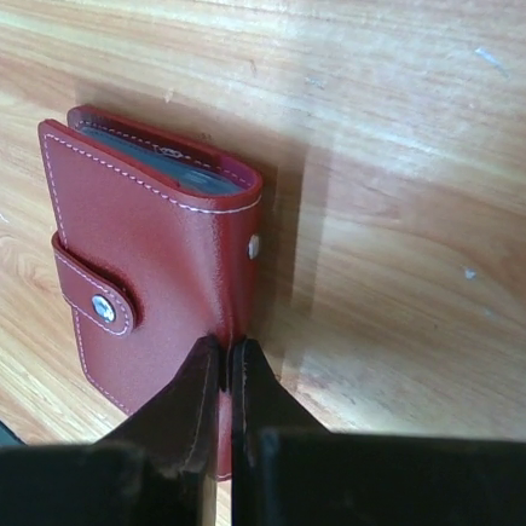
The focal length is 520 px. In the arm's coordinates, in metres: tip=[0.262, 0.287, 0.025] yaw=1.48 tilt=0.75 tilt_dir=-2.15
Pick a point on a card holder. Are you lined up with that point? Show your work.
Card holder: at (156, 238)
Spot straight below the gripper: (233, 328)
Error right in the picture ≈ -0.009 m
Error up in the picture ≈ 0.034 m
Picture right, in the arm's axes = (cos(yaw), sin(yaw)) = (cos(1.48), sin(1.48)) = (0.091, 0.996)
Picture up, in the arm's axes = (-sin(yaw), cos(yaw)) = (-0.996, 0.091)
Move = error right * picture right + error up * picture up = -0.009 * (0.091, 0.996) + 0.034 * (-0.996, 0.091) = (-0.035, -0.006) m
Goal = tip + move = (0.262, 0.287) + (-0.035, -0.006) = (0.227, 0.281) m
Distance to move = sqrt((-0.035)^2 + (-0.006)^2) = 0.036 m
Lined up (within 0.02 m)? 0.036 >= 0.02, so no
